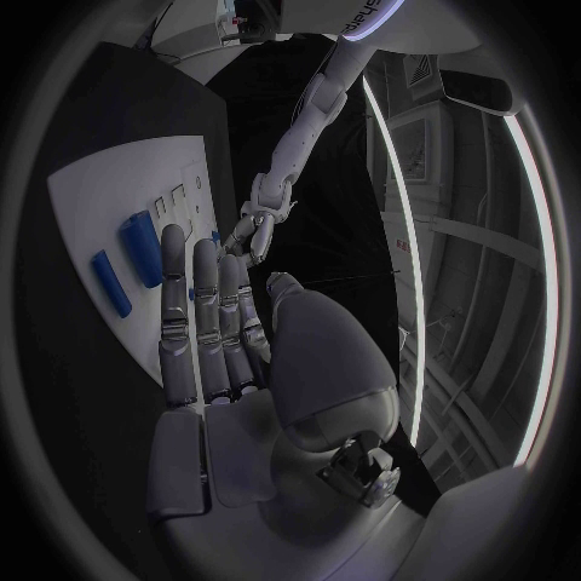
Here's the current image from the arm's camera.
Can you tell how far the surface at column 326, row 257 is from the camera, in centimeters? 83 centimeters
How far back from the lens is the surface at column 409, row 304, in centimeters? 219 centimeters
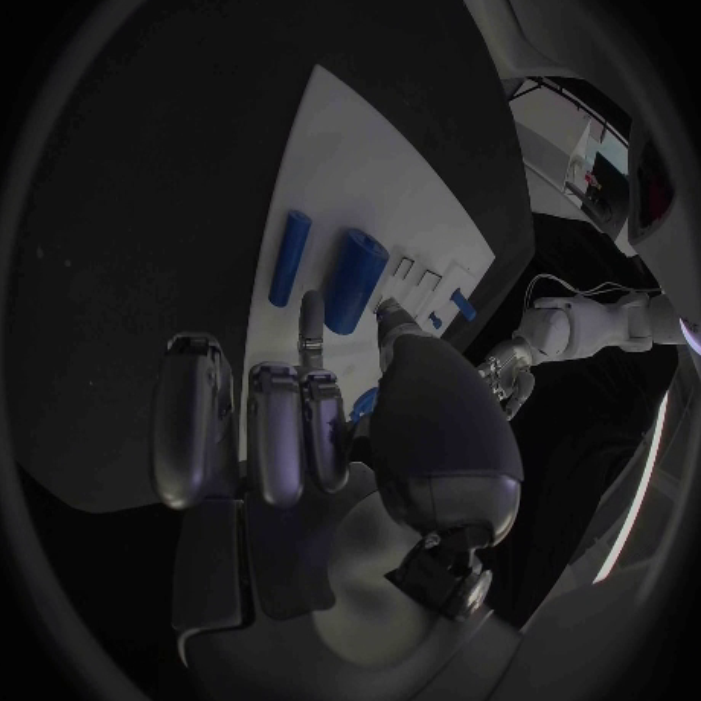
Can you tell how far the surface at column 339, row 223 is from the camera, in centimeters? 12 centimeters
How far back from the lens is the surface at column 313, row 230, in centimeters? 11 centimeters
